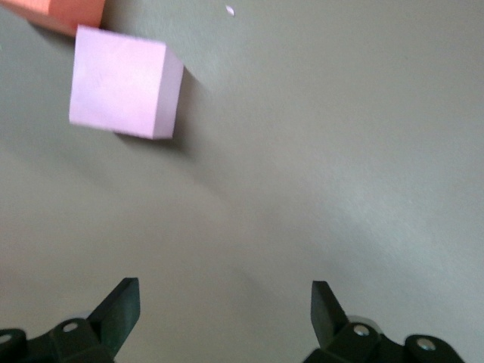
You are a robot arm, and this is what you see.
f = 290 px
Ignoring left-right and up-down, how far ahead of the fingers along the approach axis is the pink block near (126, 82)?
The fingertips would draw even with the pink block near (126, 82) after a forward move of 0.046 m.
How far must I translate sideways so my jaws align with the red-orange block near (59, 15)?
Taken left-right from the claw, the red-orange block near (59, 15) is located 0.115 m left.
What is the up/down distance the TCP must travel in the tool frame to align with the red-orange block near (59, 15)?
In the tool frame, the up-or-down offset from the tool line to the red-orange block near (59, 15) is 0.173 m up.
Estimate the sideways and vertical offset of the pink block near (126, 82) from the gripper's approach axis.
The alignment correction needed for the pink block near (126, 82) in the gripper's own frame is 0.070 m left and 0.128 m up.
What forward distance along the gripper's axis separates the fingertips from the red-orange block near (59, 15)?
Measured along the approach axis, the fingertips are short of the red-orange block near (59, 15) by 0.048 m.
